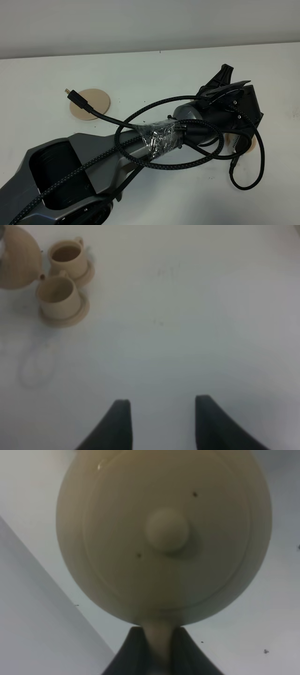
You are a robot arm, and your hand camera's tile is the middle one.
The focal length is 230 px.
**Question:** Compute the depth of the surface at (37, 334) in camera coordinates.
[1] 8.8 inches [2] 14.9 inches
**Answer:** 2

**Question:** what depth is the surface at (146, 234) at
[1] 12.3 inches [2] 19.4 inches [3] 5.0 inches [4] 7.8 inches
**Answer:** 2

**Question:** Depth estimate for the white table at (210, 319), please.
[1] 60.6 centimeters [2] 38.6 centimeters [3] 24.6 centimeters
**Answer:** 2

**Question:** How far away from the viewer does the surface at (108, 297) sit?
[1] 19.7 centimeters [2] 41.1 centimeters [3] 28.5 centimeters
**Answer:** 2

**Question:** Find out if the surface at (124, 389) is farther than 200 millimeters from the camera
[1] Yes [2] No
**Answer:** 1

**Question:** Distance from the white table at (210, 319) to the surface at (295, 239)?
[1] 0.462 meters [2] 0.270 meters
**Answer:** 2

